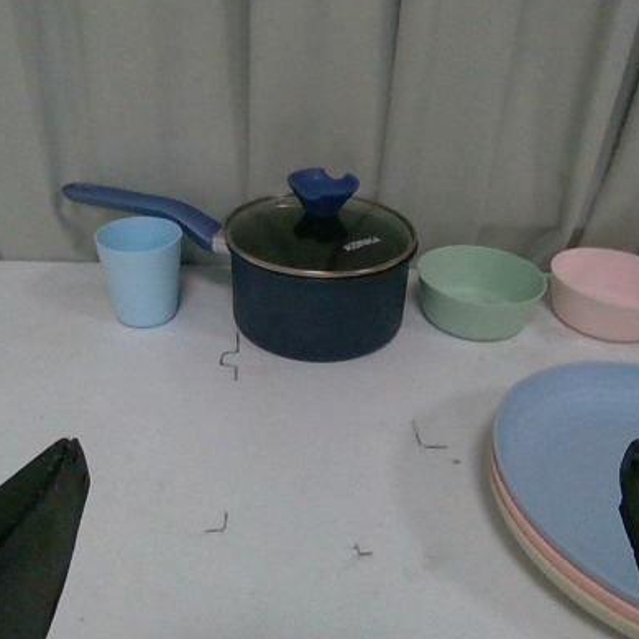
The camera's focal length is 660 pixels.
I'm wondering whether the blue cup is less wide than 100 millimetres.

yep

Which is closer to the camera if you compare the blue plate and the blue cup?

the blue plate

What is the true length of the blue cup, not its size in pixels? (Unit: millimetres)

101 millimetres

